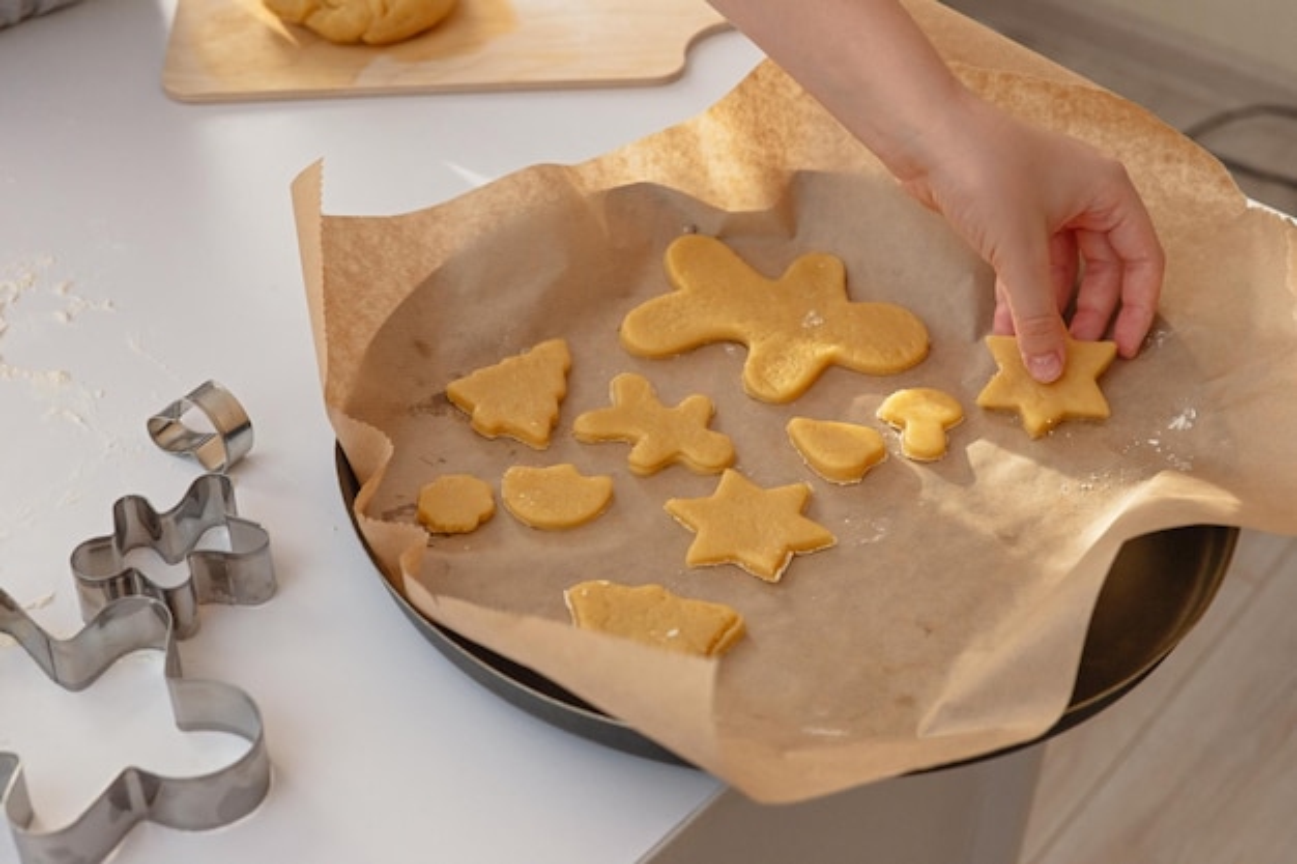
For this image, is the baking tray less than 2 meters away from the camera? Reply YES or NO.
YES
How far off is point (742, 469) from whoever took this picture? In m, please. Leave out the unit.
1.080
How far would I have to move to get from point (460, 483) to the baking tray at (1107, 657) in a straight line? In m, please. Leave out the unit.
0.269
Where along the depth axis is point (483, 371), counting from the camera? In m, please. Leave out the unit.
1.100
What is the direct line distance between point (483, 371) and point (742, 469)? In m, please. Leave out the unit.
0.120
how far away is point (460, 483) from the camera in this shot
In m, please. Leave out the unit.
1.046
